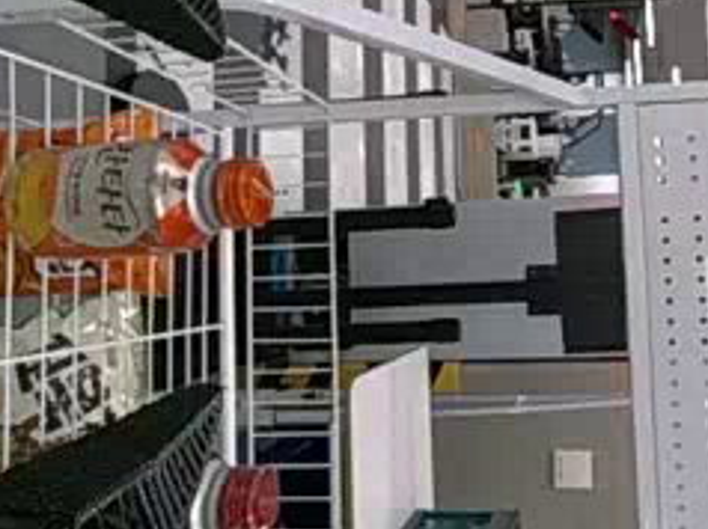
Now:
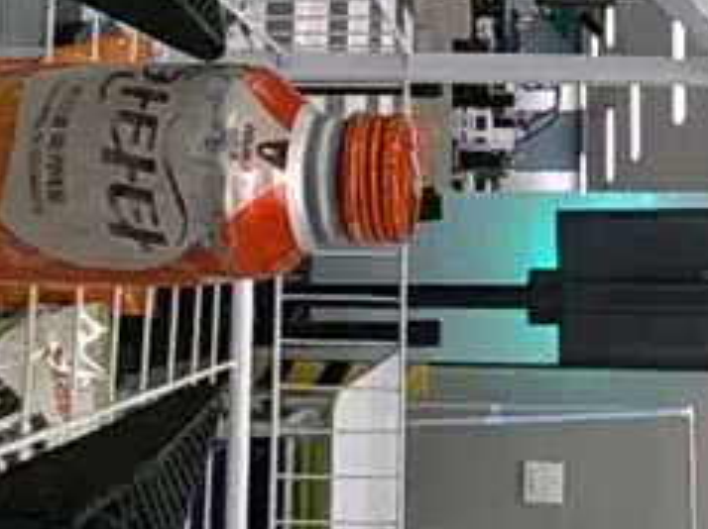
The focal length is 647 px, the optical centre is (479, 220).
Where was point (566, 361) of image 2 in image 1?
[572, 349]
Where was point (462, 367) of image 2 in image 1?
[495, 362]
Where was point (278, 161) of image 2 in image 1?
[182, 188]
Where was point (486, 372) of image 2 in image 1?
[513, 368]
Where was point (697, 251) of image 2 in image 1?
hidden
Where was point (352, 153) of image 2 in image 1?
[220, 182]
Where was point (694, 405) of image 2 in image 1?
out of view
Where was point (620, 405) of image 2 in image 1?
hidden
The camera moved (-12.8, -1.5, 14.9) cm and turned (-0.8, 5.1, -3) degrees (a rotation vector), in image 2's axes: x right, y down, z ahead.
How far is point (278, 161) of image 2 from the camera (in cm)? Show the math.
In image 1: (182, 188)
Lens distortion: small
With the camera's turn undone = (182, 188) rotated by (0.8, -5.1, 3) degrees = (111, 159)
Shift in x = 111 - 278 = -167 px
Pixels from centre = 111 - 479 = -368 px
Depth = (focal length × move right - pixels from centre × move ahead) / shift = (647 × (-12.8) - (-368) × 14.9) / (-167) = (-8281.6 - (-5483.2)) / (-167) = -2798.4 / (-167) = 16.8 cm
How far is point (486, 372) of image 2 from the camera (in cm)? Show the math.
In image 1: (513, 368)
Lens distortion: small
With the camera's turn undone = (513, 368) rotated by (0.8, -5.1, 3) degrees = (448, 359)
Shift in x = 448 - 486 = -38 px
Pixels from centre = 448 - 479 = -31 px
Depth = (focal length × move right - pixels from centre × move ahead) / shift = (647 × (-12.8) - (-31) × 14.9) / (-38) = (-8281.6 - (-461.9)) / (-38) = -7819.7 / (-38) = 205.8 cm
